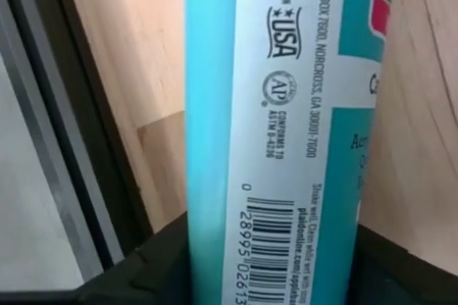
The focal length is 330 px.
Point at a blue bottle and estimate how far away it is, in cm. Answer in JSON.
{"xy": [286, 35], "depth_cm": 6.0}
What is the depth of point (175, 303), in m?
0.072
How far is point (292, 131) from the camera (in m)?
0.064
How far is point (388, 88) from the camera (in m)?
0.091
